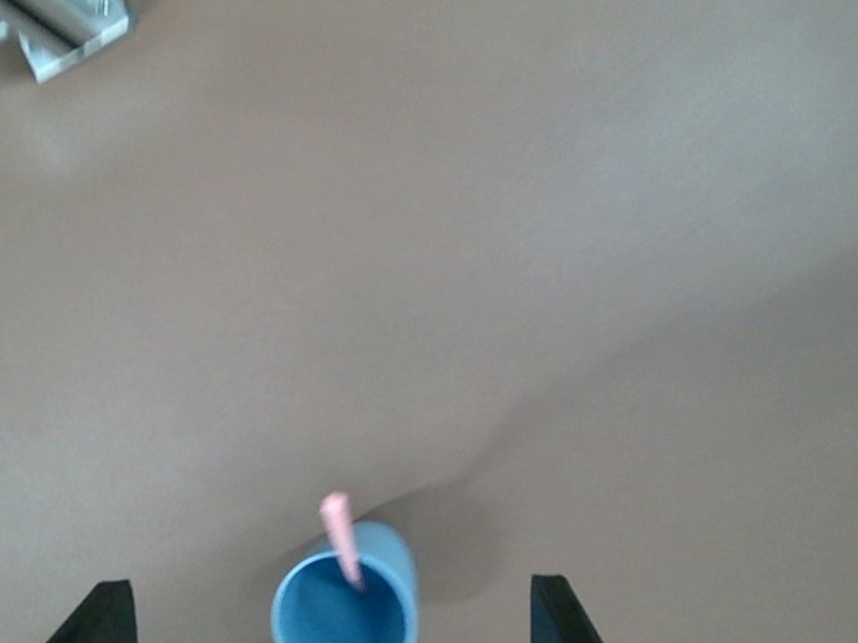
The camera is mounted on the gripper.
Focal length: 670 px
What is the Euclidean distance from the gripper fingertips to the cup located at (346, 631)?
10.8 inches, roughly.
